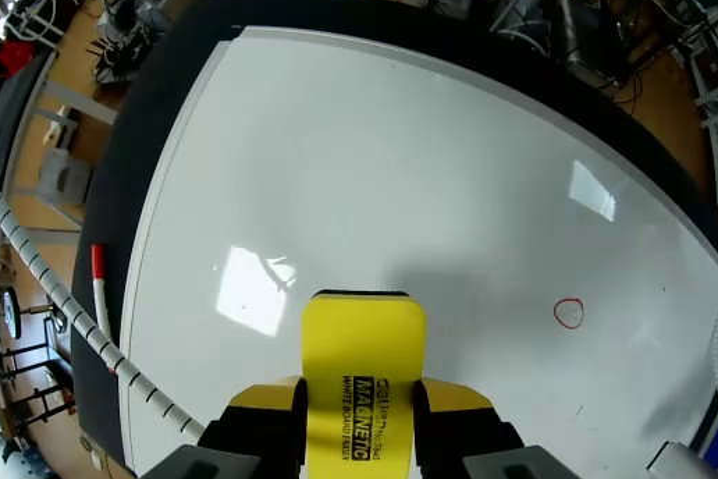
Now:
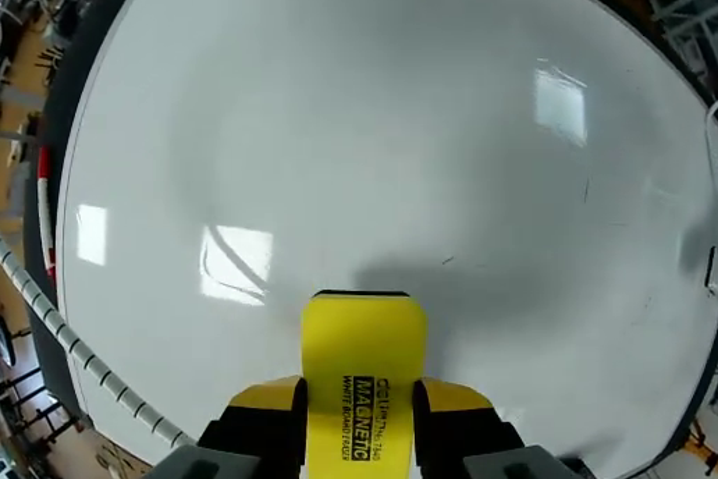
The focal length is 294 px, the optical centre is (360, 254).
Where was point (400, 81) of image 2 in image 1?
[468, 341]
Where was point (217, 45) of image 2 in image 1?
[306, 252]
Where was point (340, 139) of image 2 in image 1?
hidden
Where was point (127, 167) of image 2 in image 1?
[209, 339]
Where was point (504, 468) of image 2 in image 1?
on the gripper
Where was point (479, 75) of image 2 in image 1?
[532, 334]
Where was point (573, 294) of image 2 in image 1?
hidden
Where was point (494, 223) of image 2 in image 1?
hidden
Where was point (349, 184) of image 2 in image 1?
hidden
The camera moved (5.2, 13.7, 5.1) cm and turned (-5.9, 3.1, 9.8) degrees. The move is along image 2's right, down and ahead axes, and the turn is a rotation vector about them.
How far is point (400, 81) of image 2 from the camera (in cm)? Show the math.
Match in image 1: (468, 341)
Lens distortion: too large to triangulate
Estimated depth ≈ 15.8 cm
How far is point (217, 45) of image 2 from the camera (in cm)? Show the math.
Match in image 1: (306, 252)
Lens distortion: too large to triangulate
Estimated depth ≈ 15.4 cm
